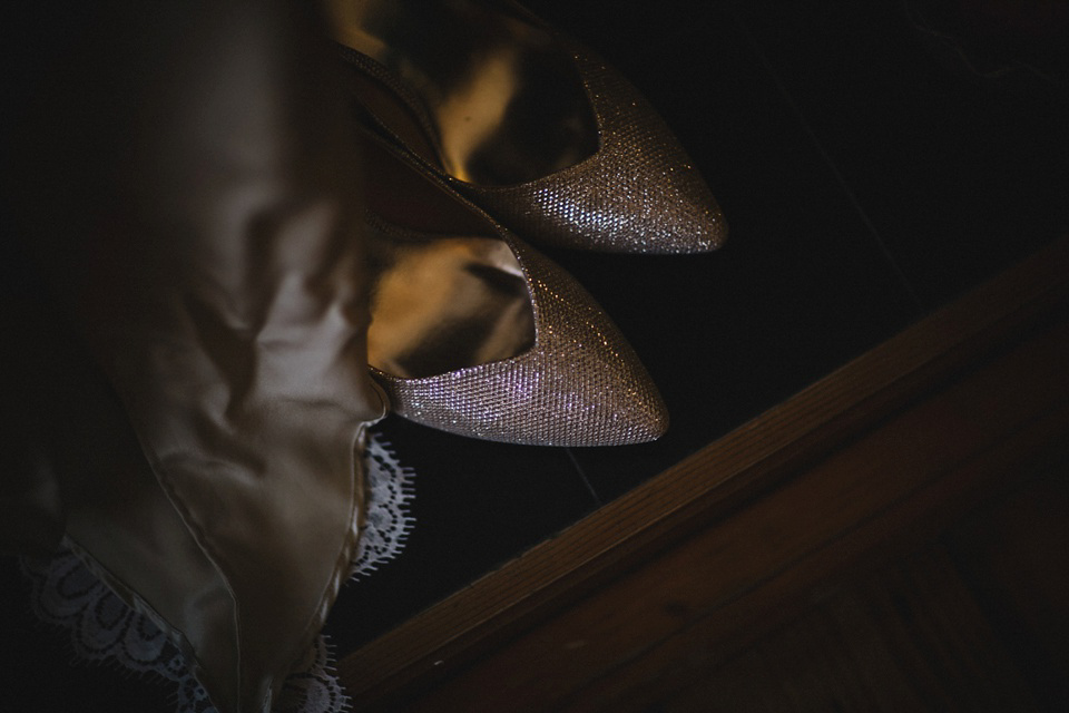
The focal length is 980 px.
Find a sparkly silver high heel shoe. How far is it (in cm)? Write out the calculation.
Position in the image: (491, 328)
Opposite edges: (366, 194), (623, 443)
Span in the image = sqrt((623 - 366)**2 + (443 - 194)**2) = 358 px
Actual span ~ 11.5 cm
Depth = focal length * actual span / span in the image = 980 * 11.5 / 358 = 31.5 cm
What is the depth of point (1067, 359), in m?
0.339
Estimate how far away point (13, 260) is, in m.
0.240
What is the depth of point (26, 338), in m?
0.247
